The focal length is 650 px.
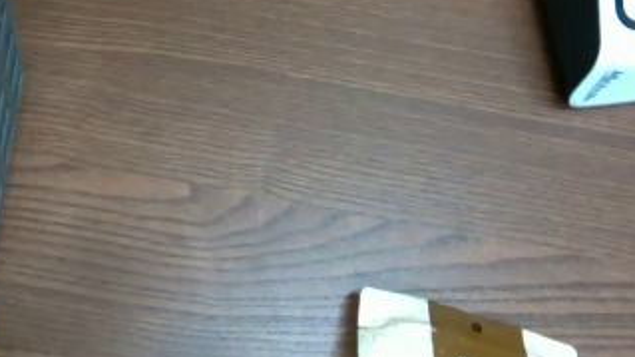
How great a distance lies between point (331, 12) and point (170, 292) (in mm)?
226

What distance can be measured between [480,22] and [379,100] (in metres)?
0.10

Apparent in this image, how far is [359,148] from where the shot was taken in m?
0.45

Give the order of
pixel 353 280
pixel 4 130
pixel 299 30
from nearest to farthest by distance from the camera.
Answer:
pixel 4 130
pixel 353 280
pixel 299 30

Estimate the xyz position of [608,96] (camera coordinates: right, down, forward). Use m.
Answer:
(0.196, -0.054, 0.479)

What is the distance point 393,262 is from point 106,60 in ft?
0.76

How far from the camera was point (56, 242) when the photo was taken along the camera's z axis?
15.10 inches

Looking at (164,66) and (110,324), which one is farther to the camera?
(164,66)

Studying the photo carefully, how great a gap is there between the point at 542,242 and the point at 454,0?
0.18 m

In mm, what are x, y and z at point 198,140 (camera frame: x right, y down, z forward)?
(-79, -25, 424)

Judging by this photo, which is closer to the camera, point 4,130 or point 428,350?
point 4,130

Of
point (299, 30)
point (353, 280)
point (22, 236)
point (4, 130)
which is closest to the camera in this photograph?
point (4, 130)

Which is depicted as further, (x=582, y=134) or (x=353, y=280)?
(x=582, y=134)

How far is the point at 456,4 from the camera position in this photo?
0.50 m

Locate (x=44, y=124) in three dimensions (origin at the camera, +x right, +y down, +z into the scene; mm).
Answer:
(-176, -35, 404)

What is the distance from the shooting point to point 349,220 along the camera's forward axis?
0.43 metres

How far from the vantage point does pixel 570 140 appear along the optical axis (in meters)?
0.48

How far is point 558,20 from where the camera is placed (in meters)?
0.49

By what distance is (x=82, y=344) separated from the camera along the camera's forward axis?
0.37 metres

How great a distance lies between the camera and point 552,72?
1.633 ft

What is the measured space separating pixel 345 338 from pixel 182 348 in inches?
4.05

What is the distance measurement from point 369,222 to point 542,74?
0.566 ft

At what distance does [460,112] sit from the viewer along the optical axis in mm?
473
